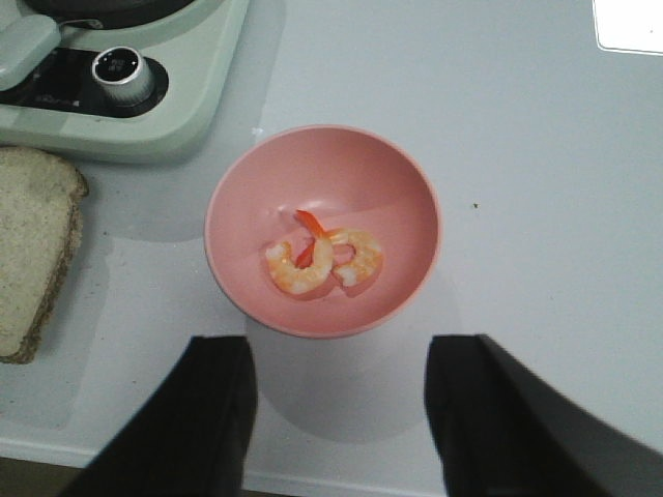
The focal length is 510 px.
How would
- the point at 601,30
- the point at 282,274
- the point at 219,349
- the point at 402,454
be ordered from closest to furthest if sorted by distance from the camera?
the point at 219,349 < the point at 402,454 < the point at 282,274 < the point at 601,30

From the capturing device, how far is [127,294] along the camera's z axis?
1.097 feet

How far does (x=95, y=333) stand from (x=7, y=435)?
72 millimetres

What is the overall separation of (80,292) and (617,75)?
42.9 centimetres

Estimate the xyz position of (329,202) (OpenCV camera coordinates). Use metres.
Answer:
(-0.004, -0.024, 0.343)

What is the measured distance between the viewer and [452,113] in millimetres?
391

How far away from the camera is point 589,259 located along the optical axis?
0.34 m

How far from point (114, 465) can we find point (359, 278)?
0.25 m

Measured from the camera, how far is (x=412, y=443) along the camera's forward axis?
0.29 m

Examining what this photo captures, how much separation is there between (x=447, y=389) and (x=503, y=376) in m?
0.01

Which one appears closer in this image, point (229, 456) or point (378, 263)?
point (229, 456)

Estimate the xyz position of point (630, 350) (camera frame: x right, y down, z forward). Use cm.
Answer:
(17.8, 6.8, 31.0)

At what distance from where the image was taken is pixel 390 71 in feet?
1.35

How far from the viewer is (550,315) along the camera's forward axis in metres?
0.32

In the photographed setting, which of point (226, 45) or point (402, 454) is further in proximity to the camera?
point (226, 45)

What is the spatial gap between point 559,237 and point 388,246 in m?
0.12

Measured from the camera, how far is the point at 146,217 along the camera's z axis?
1.175 feet

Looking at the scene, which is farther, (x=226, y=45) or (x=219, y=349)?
(x=226, y=45)

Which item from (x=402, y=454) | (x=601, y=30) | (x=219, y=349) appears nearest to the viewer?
(x=219, y=349)

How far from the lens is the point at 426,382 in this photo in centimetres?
10.9

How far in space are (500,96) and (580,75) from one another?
6.8cm

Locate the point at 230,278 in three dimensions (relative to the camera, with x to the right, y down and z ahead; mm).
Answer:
(-58, 22, 282)

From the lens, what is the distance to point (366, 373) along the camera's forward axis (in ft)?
1.01
